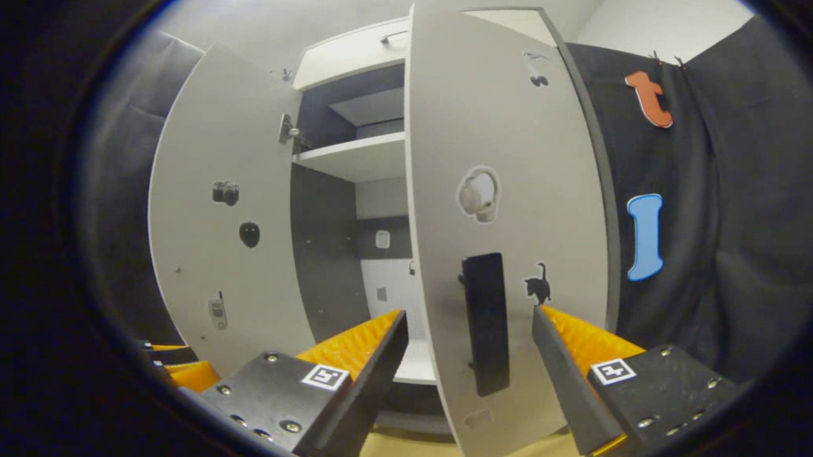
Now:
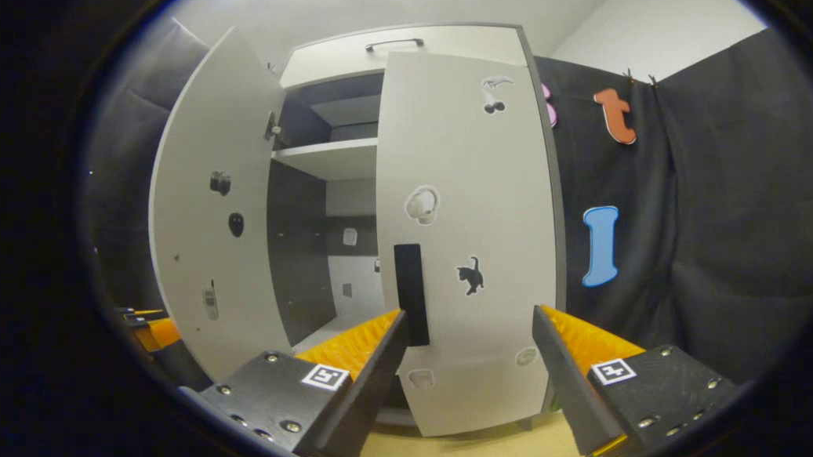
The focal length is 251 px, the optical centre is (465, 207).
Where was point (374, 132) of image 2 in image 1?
[400, 127]
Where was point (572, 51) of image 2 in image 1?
[595, 35]
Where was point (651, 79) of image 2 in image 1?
[678, 61]
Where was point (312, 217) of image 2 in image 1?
[341, 221]
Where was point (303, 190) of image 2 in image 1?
[330, 194]
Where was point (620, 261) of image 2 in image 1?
[665, 252]
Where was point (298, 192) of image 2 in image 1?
[324, 196]
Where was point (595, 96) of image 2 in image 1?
[626, 80]
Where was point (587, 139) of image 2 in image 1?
[624, 125]
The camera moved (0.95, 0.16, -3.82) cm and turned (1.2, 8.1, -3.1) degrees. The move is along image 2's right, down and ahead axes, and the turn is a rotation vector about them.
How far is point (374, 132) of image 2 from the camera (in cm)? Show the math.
In image 1: (400, 127)
Lens distortion: too large to triangulate
Estimated depth ≈ 63.0 cm
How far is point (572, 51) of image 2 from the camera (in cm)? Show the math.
In image 1: (595, 35)
Lens distortion: too large to triangulate
Estimated depth ≈ 131.3 cm
